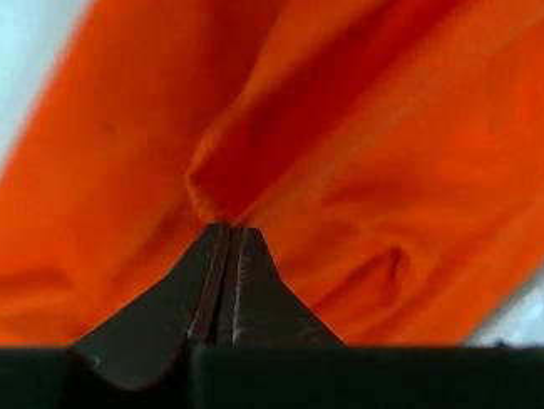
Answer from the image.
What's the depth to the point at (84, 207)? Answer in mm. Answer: Close to 212 mm.
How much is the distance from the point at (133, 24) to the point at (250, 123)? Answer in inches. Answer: Somewhere around 1.9 in.
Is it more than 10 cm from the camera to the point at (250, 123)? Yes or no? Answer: yes
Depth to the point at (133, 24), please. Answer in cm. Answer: Approximately 18.5 cm.
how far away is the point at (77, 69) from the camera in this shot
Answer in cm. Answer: The depth is 18.9 cm.
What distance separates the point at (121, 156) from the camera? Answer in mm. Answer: Estimated at 206 mm.
